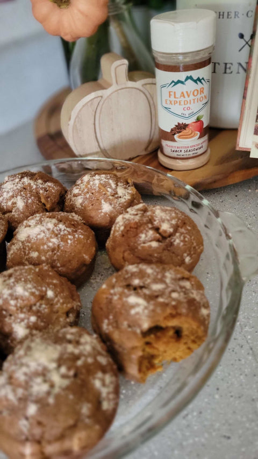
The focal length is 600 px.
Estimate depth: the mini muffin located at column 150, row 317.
358 mm
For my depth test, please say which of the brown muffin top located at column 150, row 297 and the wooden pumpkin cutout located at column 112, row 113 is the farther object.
the wooden pumpkin cutout
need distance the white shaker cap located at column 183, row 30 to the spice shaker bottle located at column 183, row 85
44 mm
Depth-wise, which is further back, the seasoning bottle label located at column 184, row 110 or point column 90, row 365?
the seasoning bottle label located at column 184, row 110
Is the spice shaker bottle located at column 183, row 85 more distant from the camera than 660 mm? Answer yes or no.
no
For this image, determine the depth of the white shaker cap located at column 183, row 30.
444 mm
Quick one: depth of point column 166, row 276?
377 mm
